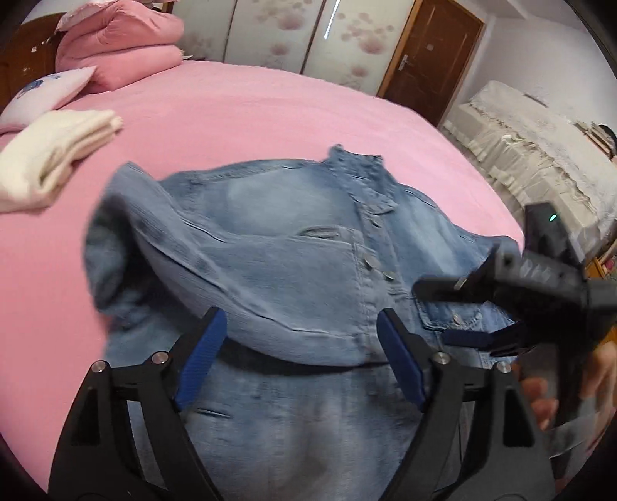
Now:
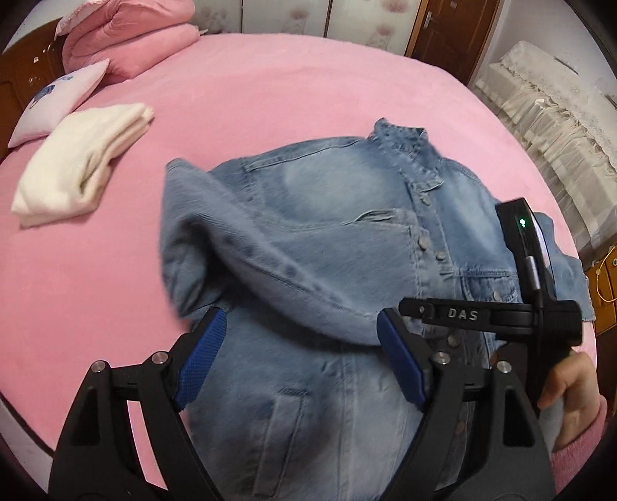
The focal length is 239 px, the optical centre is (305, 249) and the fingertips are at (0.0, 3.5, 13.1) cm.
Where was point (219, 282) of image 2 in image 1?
[139, 283]
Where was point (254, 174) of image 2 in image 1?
[199, 187]
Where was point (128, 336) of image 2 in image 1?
[54, 329]
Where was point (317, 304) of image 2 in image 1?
[239, 312]
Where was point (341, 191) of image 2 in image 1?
[284, 208]
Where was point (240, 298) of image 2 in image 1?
[159, 301]
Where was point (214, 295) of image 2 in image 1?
[135, 295]
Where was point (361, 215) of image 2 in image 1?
[303, 230]
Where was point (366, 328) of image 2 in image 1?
[297, 343]
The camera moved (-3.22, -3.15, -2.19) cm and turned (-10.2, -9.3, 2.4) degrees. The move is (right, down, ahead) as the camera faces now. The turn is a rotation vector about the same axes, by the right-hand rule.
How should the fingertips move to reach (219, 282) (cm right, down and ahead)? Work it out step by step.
In image 1: (139, 283)
Lens distortion: too large to triangulate
Depth by eye ≈ 24.3 cm
Right of the camera ≈ -9.2 cm
Down from the camera ≈ 3.5 cm
Offset = (right, down, depth) − fingertips = (-9.2, 3.5, 24.3) − (0.0, 3.5, 13.1) = (-9.2, 0.0, 11.2) cm
Between the fingers? no
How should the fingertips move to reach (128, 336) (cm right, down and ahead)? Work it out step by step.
In image 1: (54, 329)
Lens distortion: too large to triangulate
Depth by eye ≈ 21.2 cm
Right of the camera ≈ -21.1 cm
Down from the camera ≈ 10.4 cm
Offset = (right, down, depth) − fingertips = (-21.1, 10.4, 21.2) − (0.0, 3.5, 13.1) = (-21.1, 6.9, 8.1) cm
Between the fingers? no
